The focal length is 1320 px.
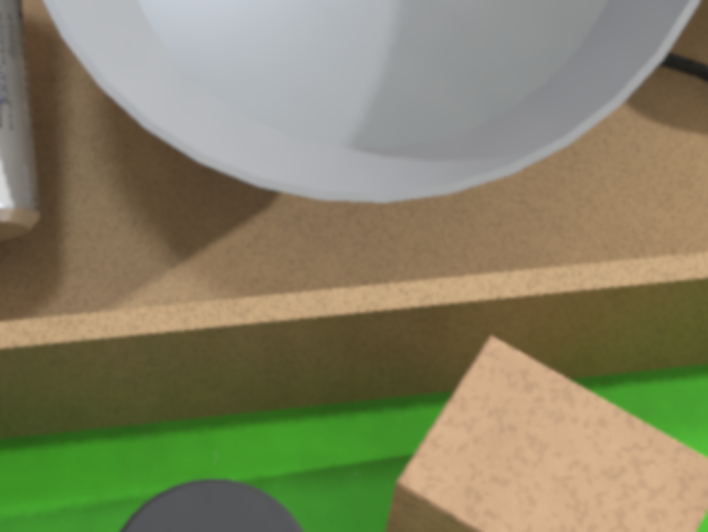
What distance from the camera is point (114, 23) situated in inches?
18.28

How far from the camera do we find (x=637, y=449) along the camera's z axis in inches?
14.66

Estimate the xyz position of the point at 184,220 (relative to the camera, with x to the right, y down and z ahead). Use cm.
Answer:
(-6.5, -1.7, 50.9)

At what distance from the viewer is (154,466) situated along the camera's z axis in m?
0.466

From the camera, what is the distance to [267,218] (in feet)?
1.677

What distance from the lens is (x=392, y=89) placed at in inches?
18.76

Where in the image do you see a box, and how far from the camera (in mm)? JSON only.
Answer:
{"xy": [544, 515], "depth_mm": 362}

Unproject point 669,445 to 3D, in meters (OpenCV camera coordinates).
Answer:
(0.090, 0.051, 0.373)

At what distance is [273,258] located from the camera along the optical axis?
19.81 inches

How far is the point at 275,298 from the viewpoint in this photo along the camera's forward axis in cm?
41.5

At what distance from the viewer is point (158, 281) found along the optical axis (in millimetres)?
497
